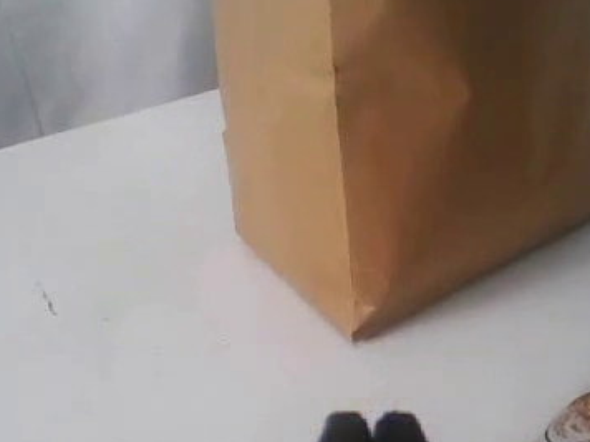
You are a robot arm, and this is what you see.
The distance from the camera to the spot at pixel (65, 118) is 32.3 inches.
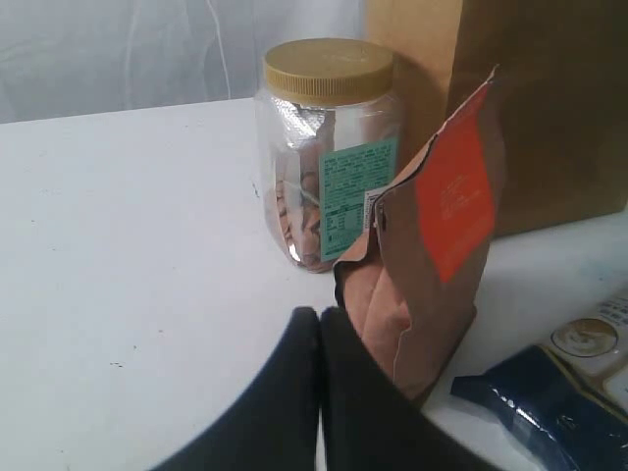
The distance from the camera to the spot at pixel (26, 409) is 11.3 inches.
